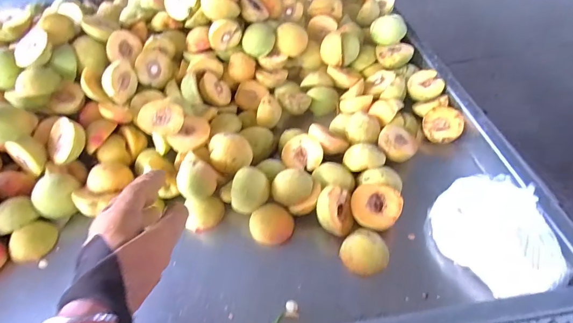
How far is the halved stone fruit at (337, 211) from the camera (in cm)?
47.6
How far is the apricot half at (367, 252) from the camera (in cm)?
44.1
